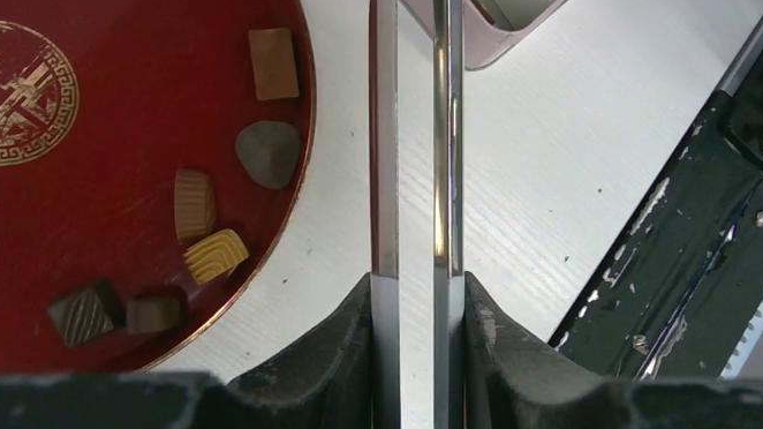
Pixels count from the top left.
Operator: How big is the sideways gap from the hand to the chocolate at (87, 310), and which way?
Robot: That's 15.8 cm to the left.
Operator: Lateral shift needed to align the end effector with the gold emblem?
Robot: Roughly 20.3 cm to the left.
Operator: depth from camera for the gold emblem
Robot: Depth: 24.0 cm.
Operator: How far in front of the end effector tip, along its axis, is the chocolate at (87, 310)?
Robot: Around 3.5 cm to go.
